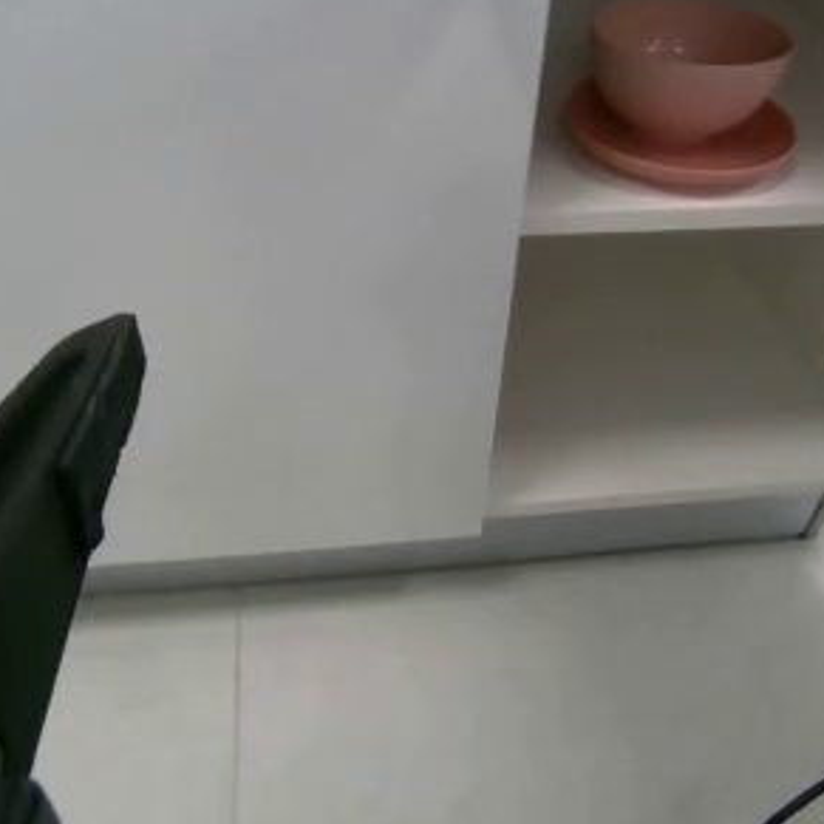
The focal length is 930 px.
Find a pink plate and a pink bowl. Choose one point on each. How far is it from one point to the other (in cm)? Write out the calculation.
Pink plate: at (740, 157), depth ≈ 64.7 cm
Pink bowl: at (678, 97), depth ≈ 62.7 cm
Difference in the image plane ≈ 6.0 cm
Depth difference = 64.7 − 62.7 = 2.0 cm
Straight-line distance = √(difference in the image plane² + depth difference²) = √(6.0² + 2.0²) = 6.3 cm
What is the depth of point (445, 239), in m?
0.570
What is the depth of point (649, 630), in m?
0.839
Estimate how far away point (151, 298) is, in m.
0.575
